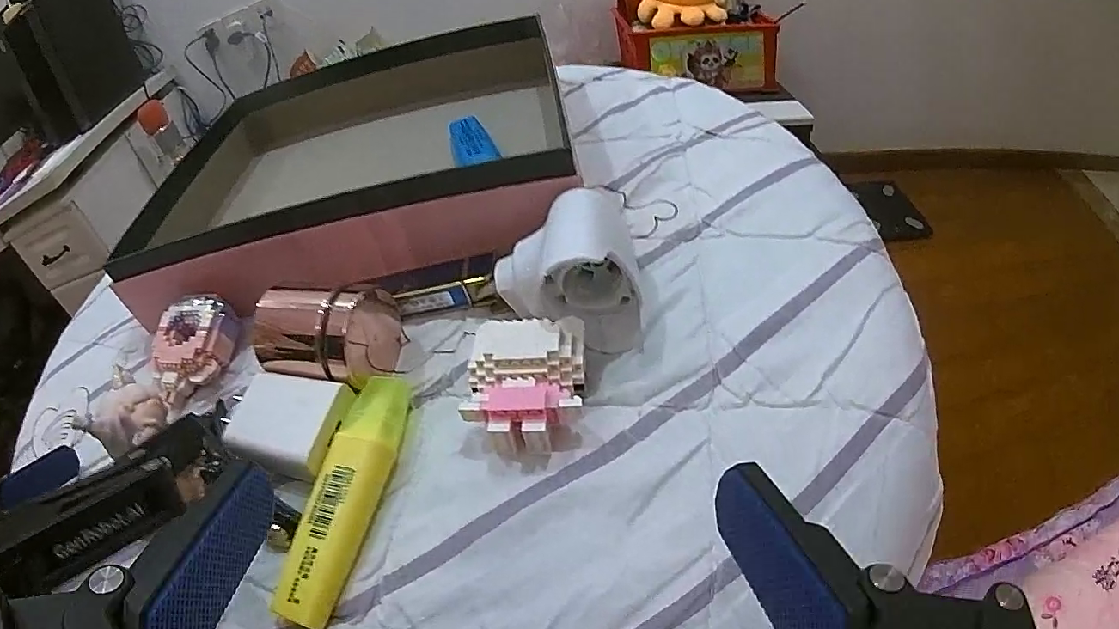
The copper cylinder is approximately 0.036 m in width.
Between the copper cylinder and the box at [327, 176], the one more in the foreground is the copper cylinder.
